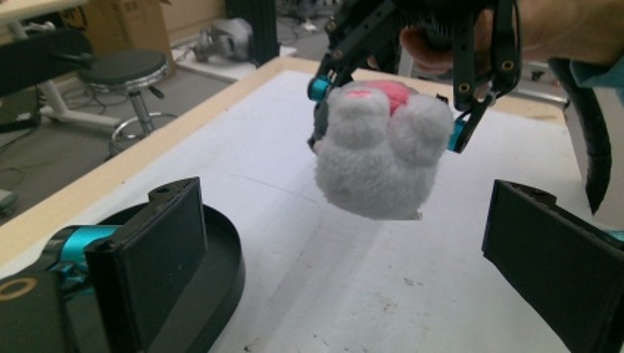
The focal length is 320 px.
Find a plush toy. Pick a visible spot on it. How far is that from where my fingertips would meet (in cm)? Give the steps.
Where the fingertips would meet: at (339, 197), depth ≈ 11.4 cm
Plush toy: at (380, 146), depth ≈ 12.1 cm
Forward = object depth − fingertip depth = 12.1 − 11.4 = 0.7 cm
Right of the fingertips ≈ 1.6 cm
Down from the fingertips ≈ -1.9 cm
Total distance = √(forward² + right² + down²) = √(0.7² + 1.6² + (-1.9)²) = 2.6 cm
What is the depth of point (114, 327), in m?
0.060
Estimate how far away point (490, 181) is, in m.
0.392
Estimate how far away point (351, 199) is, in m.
0.129
